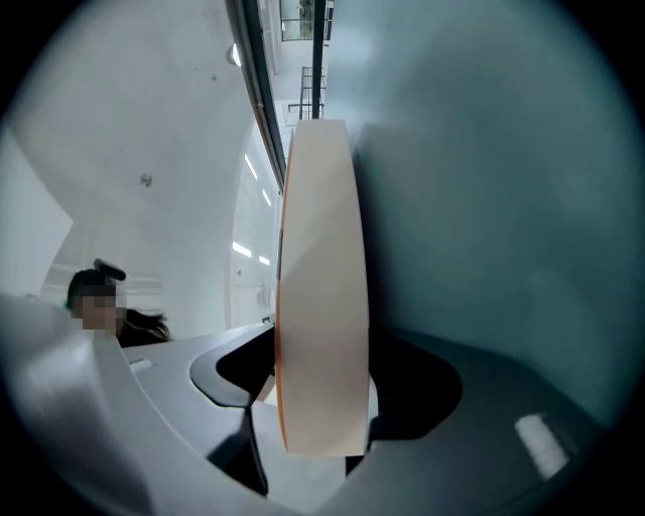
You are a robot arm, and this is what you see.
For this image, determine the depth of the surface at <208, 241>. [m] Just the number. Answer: 2.165
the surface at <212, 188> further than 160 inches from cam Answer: no
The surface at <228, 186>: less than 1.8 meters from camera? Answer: no
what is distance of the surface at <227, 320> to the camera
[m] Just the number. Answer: 2.251
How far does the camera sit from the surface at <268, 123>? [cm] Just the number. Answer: 49.0
